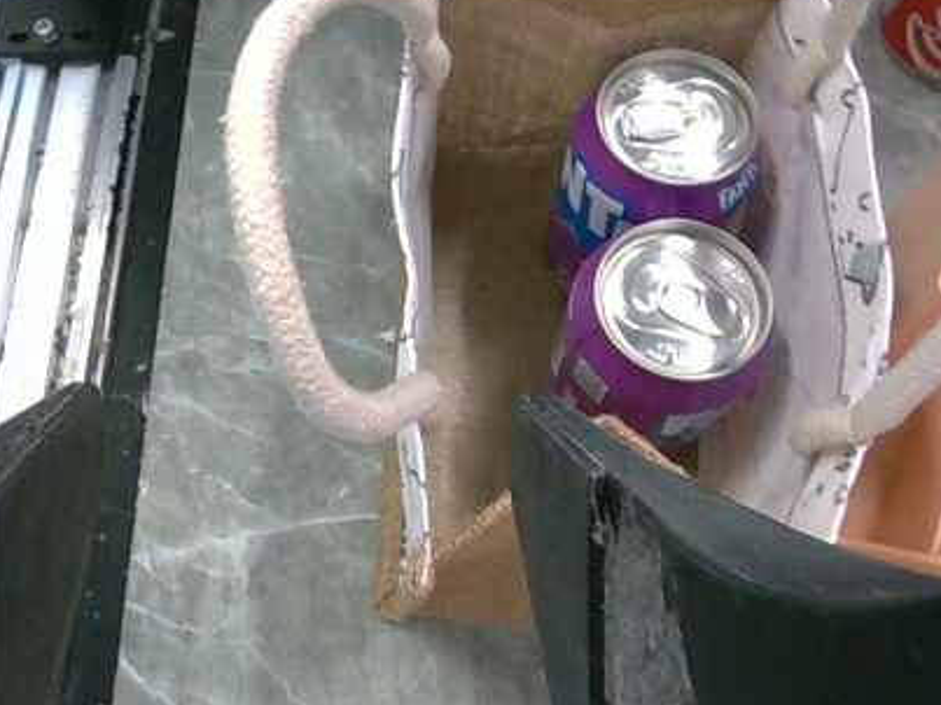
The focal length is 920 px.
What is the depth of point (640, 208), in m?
0.309
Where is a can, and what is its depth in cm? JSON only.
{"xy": [664, 346], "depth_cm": 28.0}
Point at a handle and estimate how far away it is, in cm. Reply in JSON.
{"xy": [358, 416], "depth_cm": 19.0}
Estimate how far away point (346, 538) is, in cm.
37.9
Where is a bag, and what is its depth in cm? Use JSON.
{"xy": [535, 15], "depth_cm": 32.0}
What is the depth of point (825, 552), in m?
0.081
